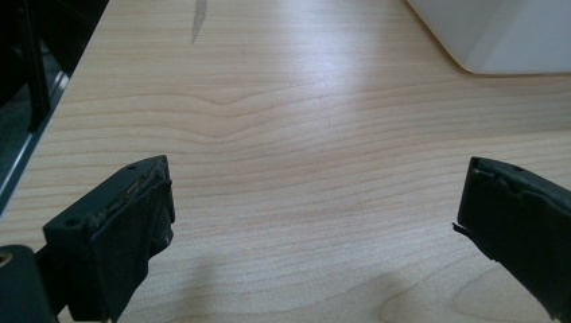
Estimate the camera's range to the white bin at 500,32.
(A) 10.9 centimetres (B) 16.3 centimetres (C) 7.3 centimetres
(B)
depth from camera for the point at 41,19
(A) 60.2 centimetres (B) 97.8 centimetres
(B)
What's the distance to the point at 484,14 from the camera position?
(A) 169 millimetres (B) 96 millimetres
(A)
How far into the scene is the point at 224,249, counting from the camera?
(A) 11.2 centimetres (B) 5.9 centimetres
(A)
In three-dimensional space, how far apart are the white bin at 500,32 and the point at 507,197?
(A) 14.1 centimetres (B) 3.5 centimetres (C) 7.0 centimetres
(A)
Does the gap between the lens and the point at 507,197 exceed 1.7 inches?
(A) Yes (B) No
(A)
